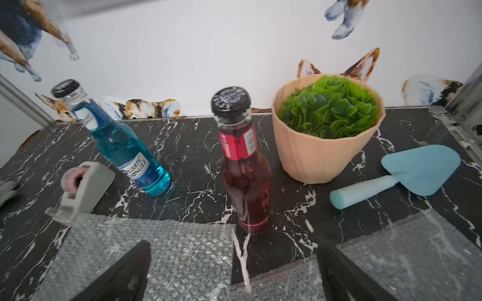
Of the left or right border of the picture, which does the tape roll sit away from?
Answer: right
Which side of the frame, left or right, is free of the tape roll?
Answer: right
